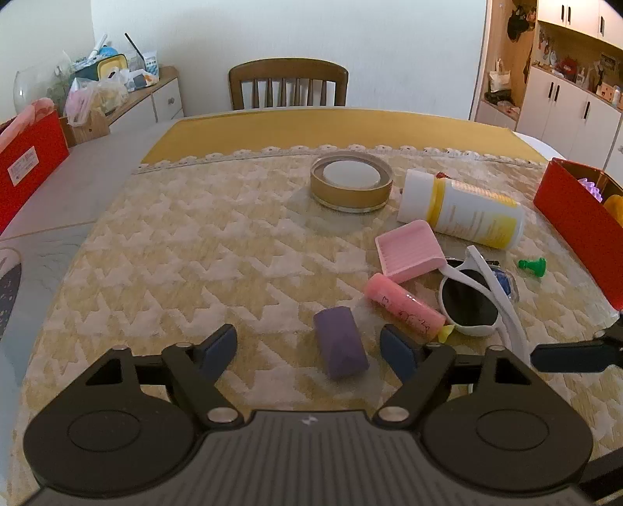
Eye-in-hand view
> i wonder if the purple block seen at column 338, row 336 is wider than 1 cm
yes
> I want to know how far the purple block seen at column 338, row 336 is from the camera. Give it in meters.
about 0.149 m
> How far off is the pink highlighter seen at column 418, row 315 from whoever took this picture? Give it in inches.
about 6.2 in
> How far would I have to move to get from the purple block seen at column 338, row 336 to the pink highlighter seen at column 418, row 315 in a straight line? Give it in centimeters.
about 4.9 cm
